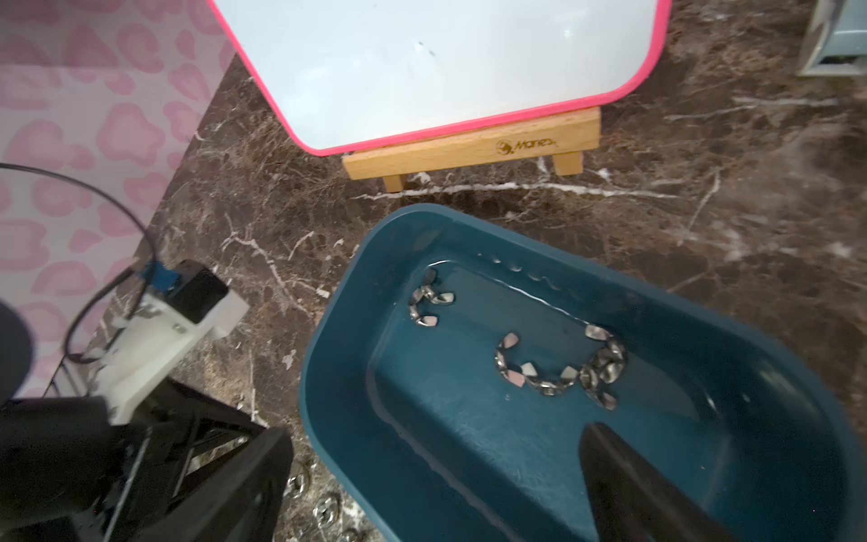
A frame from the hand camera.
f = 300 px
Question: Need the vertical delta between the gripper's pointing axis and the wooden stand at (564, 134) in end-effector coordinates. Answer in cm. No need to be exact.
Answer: up: 8

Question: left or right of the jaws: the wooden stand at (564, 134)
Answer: right

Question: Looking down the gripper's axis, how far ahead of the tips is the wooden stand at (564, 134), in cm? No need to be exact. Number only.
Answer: 14

